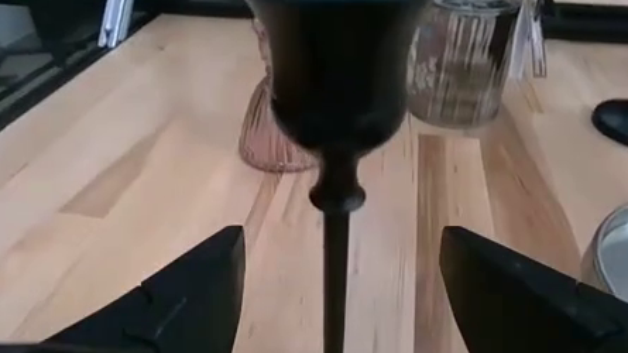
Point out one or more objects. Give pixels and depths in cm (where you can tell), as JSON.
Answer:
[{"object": "tall black candlestick", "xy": [337, 44], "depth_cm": 6.0}, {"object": "thin stem", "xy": [337, 280]}]

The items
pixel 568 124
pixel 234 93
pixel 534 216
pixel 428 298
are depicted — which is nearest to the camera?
pixel 428 298

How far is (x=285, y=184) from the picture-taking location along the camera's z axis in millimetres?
299

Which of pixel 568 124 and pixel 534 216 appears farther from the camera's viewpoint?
pixel 568 124

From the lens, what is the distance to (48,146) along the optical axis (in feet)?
1.089

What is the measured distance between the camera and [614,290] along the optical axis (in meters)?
0.122

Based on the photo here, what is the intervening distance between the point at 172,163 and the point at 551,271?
0.277m

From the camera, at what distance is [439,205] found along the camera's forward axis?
283mm

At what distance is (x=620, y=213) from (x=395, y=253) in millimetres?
126

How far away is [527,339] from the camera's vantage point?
0.242 ft

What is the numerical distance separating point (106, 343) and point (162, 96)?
1.208 ft

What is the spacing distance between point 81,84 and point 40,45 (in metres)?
0.111

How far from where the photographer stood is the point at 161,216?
273mm

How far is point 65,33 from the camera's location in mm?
503

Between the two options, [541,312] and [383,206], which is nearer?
[541,312]

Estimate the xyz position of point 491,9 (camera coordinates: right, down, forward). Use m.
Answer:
(0.116, -0.109, 0.296)

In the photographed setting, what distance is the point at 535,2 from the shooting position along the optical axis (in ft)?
0.967

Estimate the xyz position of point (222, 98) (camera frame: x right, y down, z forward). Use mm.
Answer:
(-80, -68, 394)
